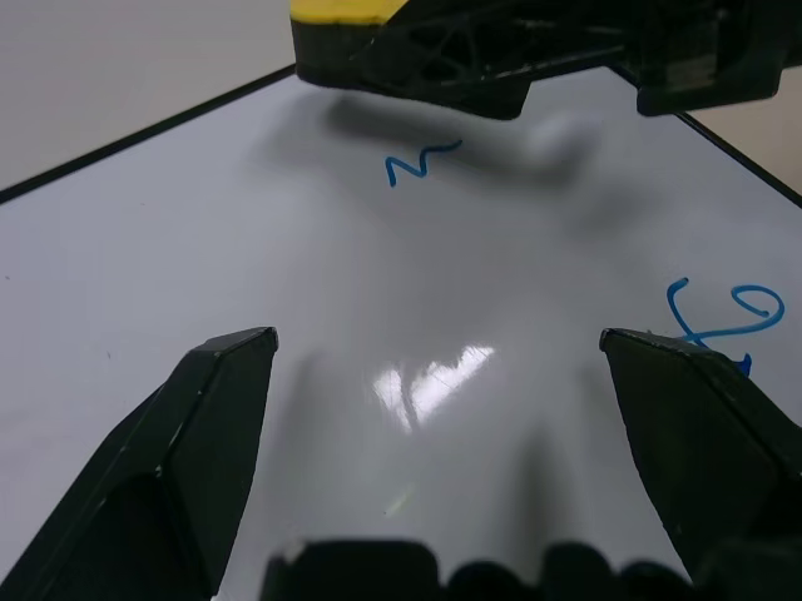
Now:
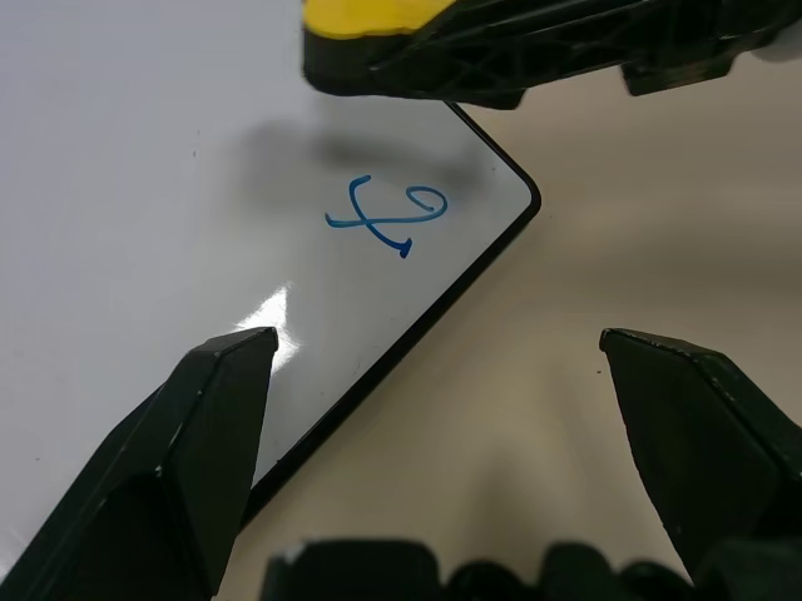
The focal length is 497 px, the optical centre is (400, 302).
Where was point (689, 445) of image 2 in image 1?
on the gripper
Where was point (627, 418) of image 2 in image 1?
on the gripper
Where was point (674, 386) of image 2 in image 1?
on the gripper
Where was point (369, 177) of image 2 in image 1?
moved
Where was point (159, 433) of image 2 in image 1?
on the gripper
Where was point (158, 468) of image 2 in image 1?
on the gripper
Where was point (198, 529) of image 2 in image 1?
on the gripper
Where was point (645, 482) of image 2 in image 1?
on the gripper
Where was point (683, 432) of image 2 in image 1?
on the gripper
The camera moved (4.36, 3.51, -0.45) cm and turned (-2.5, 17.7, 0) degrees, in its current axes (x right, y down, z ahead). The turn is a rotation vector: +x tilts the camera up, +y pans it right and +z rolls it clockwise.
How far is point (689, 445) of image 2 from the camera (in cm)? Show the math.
Match in image 1: it moves with the camera, so can't triangulate
Depth ≈ 7.4 cm
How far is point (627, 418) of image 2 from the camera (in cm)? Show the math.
Match in image 1: it moves with the camera, so can't triangulate
Depth ≈ 9.5 cm
